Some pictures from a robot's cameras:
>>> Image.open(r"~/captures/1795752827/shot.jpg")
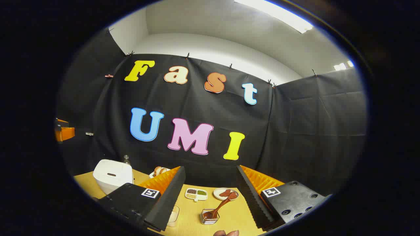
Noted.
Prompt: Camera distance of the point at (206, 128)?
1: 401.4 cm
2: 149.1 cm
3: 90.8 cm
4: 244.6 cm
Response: 3: 90.8 cm

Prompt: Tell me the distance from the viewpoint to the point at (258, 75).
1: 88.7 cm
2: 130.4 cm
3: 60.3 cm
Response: 2: 130.4 cm

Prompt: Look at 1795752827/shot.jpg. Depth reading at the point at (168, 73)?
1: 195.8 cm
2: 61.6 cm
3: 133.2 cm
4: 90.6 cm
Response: 4: 90.6 cm

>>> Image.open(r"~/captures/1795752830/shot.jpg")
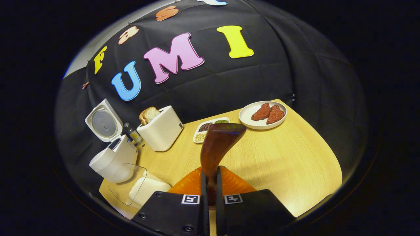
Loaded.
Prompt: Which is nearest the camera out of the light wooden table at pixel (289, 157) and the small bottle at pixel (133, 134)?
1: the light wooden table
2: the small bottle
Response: 1: the light wooden table

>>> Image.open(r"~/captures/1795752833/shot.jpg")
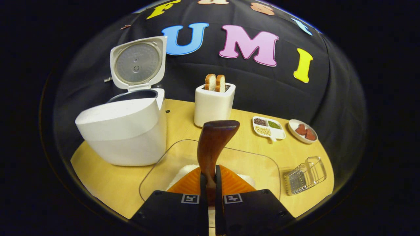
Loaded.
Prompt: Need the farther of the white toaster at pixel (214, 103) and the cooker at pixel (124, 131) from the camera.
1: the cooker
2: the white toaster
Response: 2: the white toaster

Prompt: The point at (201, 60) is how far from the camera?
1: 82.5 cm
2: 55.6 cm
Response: 2: 55.6 cm

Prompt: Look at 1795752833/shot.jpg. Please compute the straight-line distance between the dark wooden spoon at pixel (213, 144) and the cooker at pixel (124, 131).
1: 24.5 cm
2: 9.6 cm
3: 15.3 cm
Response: 3: 15.3 cm

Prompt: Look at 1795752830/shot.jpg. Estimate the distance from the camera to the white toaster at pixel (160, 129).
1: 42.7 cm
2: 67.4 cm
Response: 1: 42.7 cm

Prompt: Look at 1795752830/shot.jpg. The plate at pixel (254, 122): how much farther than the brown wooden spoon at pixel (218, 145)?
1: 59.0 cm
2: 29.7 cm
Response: 2: 29.7 cm

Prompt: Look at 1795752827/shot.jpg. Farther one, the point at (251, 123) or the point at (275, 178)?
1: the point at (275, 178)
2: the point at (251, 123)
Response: 2: the point at (251, 123)

